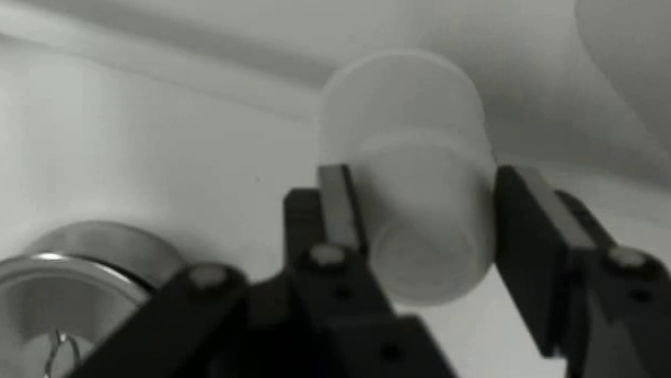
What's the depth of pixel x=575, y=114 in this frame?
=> 11.3 in
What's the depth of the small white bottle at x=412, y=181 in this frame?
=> 6.6 in
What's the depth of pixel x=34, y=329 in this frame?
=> 11.6 in
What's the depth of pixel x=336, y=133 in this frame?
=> 7.4 in
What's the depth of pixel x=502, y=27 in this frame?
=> 10.8 in
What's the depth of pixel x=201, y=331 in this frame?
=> 4.3 in
